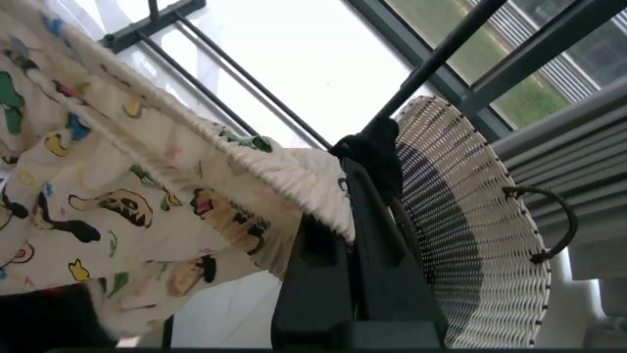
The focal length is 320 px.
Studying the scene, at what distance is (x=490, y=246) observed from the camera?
687mm

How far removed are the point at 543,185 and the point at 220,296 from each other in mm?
1030

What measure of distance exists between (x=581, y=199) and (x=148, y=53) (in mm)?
1396

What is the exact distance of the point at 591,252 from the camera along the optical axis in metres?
1.079

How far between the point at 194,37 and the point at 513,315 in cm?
112.5

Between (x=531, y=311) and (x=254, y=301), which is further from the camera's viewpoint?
(x=254, y=301)

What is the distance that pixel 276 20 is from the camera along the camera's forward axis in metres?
1.156

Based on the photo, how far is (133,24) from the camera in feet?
3.037

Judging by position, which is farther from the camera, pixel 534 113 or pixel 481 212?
pixel 534 113

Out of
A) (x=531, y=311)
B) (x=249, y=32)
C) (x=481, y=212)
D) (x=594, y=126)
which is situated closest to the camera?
(x=531, y=311)

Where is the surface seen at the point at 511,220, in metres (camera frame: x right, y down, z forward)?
(0.399, 0.085, 0.635)

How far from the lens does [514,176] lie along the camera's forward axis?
41.61 inches

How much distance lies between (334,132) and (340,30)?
460mm

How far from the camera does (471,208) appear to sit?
71.2 centimetres

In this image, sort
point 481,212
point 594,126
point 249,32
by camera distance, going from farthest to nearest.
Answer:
point 249,32 → point 594,126 → point 481,212

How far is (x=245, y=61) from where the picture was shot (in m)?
1.051

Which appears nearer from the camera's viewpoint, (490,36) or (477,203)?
(477,203)

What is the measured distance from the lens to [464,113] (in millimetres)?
1224

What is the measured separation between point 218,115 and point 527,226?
32.61 inches

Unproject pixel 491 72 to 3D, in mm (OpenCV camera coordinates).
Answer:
(649, -388, 1148)

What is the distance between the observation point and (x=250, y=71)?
41.21 inches

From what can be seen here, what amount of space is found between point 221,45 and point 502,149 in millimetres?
1011

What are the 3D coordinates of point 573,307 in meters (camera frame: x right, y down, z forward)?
(0.954, 0.475, 1.150)
